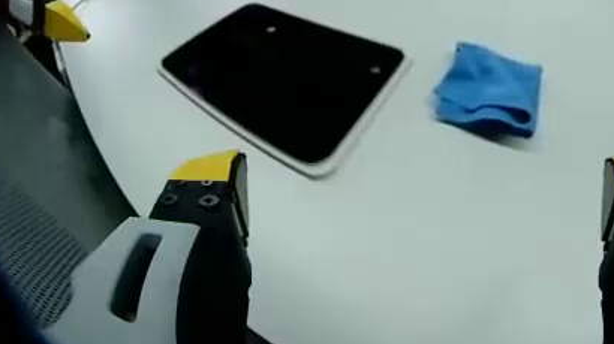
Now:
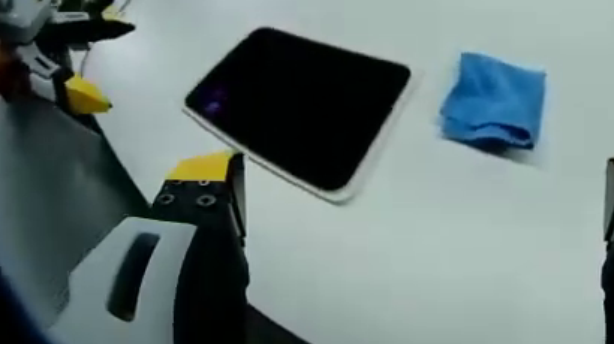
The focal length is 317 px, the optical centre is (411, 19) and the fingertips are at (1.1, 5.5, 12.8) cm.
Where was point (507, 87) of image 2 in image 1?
[504, 74]
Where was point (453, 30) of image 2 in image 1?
[448, 24]
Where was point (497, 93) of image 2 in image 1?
[494, 78]
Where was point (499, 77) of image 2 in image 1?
[496, 65]
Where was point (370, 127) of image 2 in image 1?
[358, 103]
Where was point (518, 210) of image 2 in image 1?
[516, 197]
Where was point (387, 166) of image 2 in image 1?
[374, 142]
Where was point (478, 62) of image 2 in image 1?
[474, 51]
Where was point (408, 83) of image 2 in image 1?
[401, 64]
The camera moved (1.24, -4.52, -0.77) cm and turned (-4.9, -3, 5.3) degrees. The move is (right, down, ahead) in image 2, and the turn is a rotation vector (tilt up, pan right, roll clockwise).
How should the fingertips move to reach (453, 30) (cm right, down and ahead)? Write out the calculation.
Same point in image 1: (448, 24)
Lens distortion: small
With the camera's turn undone = (448, 24) rotated by (4.9, 3, -5.3) degrees = (464, -7)
Parallax in y = -7 − 30 = -37 px
Pixels from centre = -7 − 19 = -26 px
Depth = (focal length × move down − pixels from centre × move ahead) ÷ parallax = (317 × (-4.52) − (-26) × (-0.77)) ÷ (-37) = (-1432.84 − 20.02) ÷ (-37) = -1452.86 ÷ (-37) = 39.3 cm
Right of the camera = (x − centre x) × depth ÷ focal length = (453 − 411) × 39.3 ÷ 317 = 5.2 cm
Down from the camera = (y − centre y) × depth ÷ focal length = (30 − 19) × 39.3 ÷ 317 = 1.4 cm
From the fingertips = (right, down, depth) − fingertips = (5.2, 1.4, 39.3) − (1.1, 5.5, 12.8) = (4.1, -4.1, 26.5) cm
If I closed now, would that point be between the fingertips? no
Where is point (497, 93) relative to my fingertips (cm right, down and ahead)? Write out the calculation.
Same point in image 1: (494, 78)
Lens distortion: small
With the camera's turn undone = (494, 78) rotated by (4.9, 3, -5.3) degrees = (515, 42)
Parallax in y = 42 − 93 = -51 px
Pixels from centre = 42 − 19 = 23 px
Depth = (focal length × move down − pixels from centre × move ahead) ÷ parallax = (317 × (-4.52) − 23 × (-0.77)) ÷ (-51) = (-1432.84 − (-17.71)) ÷ (-51) = -1415.13 ÷ (-51) = 27.7 cm
Right of the camera ≈ 7.9 cm
Down from the camera ≈ 6.7 cm
From the fingertips = (right, down, depth) − fingertips = (7.9, 6.7, 27.7) − (1.1, 5.5, 12.8) = (6.8, 1.2, 14.9) cm
If I closed now, would that point be between the fingertips? no
